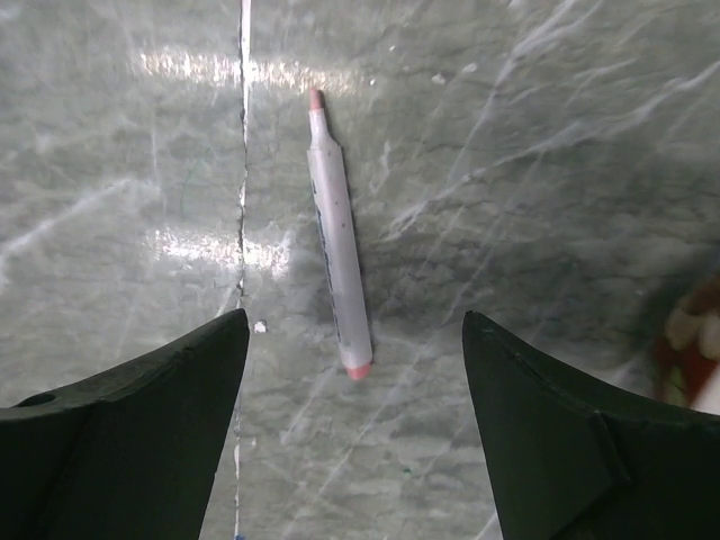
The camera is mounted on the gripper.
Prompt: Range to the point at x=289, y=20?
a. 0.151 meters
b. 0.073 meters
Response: a

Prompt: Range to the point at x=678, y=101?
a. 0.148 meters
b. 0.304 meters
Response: a

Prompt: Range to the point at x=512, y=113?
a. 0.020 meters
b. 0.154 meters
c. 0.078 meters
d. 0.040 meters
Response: b

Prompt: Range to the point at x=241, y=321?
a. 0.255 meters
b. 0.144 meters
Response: b

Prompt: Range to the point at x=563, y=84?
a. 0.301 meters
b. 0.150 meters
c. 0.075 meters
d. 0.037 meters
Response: b

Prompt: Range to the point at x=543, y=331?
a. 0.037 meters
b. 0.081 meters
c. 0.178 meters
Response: c

